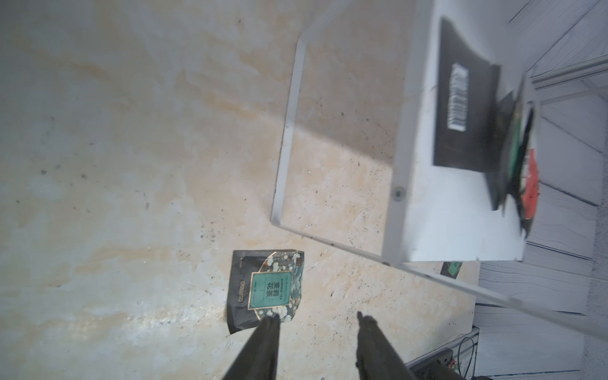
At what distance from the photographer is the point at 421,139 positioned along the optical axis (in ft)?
0.384

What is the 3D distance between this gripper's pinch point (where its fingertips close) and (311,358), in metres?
0.244

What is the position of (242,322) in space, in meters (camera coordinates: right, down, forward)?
(-0.074, 0.123, 0.230)

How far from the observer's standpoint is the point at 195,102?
0.631ft

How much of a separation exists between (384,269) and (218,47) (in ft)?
1.208

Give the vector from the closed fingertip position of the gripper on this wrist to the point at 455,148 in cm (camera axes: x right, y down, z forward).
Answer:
(9.1, -8.2, 3.9)

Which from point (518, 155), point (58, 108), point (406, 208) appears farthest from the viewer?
point (518, 155)

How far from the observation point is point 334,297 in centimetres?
30.7

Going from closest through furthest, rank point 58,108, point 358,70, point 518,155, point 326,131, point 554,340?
1. point 58,108
2. point 518,155
3. point 326,131
4. point 358,70
5. point 554,340

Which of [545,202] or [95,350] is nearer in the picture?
[95,350]

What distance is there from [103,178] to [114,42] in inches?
3.77

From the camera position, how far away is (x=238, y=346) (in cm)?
23.0

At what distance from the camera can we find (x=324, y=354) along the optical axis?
302mm

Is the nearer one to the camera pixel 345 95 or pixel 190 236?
pixel 190 236

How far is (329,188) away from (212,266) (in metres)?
0.165

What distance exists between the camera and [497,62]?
16.4 centimetres

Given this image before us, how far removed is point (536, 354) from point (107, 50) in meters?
1.002

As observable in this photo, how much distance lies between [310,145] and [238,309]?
7.66 inches

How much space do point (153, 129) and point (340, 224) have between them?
233 millimetres

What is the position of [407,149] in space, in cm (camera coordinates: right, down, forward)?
(5.4, -2.7, 11.8)

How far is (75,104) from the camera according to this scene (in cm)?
15.0

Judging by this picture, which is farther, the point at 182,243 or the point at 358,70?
the point at 358,70

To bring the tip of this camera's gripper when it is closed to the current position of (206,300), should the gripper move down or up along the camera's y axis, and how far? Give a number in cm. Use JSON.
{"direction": "down", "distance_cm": 4.1}

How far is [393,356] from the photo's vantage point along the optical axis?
0.066 metres

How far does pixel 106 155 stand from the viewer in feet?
0.528

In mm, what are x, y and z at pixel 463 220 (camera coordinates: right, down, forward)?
(109, 13, 153)

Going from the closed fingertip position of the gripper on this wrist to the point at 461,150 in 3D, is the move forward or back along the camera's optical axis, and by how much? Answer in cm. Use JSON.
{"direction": "forward", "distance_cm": 4.3}
